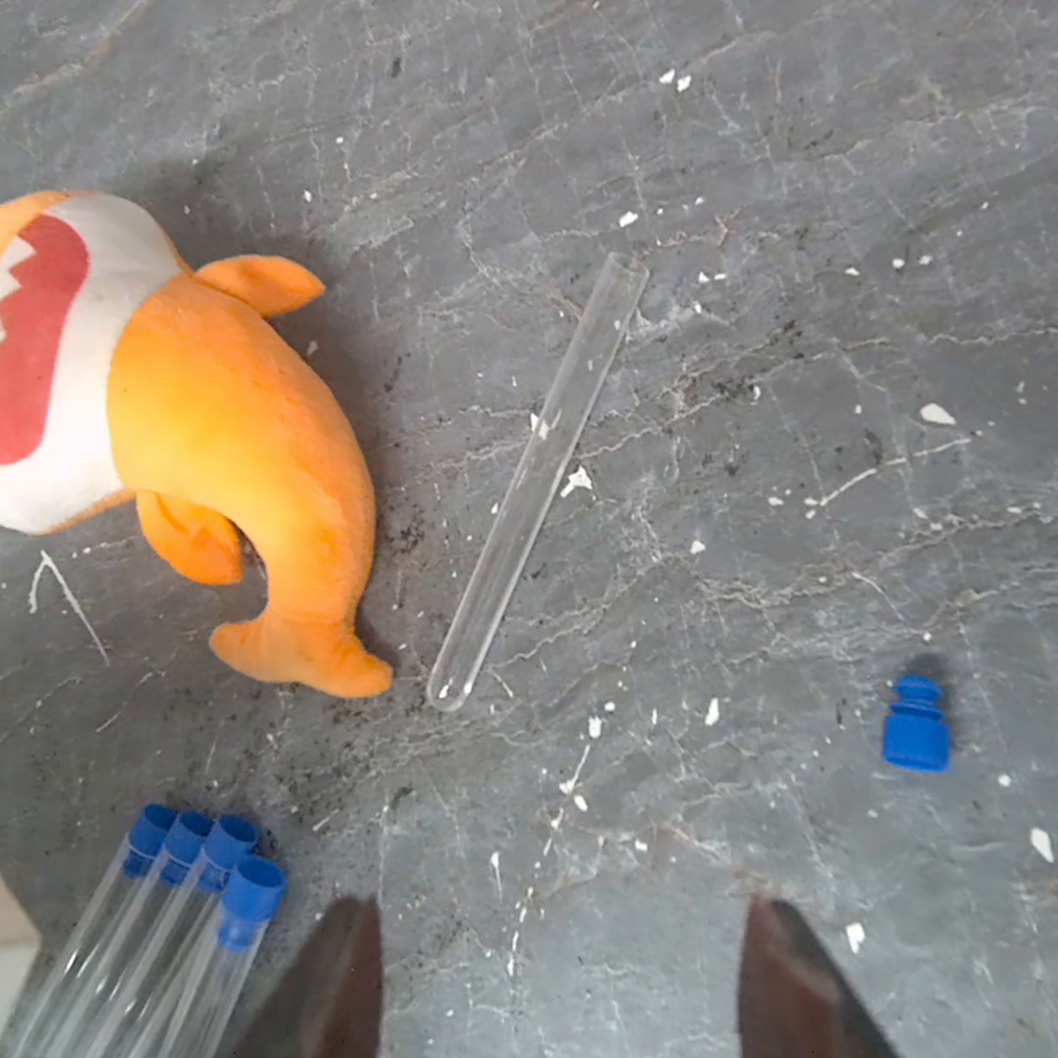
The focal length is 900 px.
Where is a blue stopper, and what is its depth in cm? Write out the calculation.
Position in the image: (254, 895)
Edges: (230, 951), (266, 861)
Span in pixels = sqrt((266 - 230)^2 + (951 - 861)^2) = 97 px
Real span: about 3.1 cm
Depth = focal length * real span / span in pixels = 900 * 3.1 / 97 = 28.8 cm
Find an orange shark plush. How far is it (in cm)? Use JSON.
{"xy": [101, 380], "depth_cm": 29.7}
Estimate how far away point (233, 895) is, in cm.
29.4
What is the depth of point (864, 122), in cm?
28.9
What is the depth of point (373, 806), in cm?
29.4
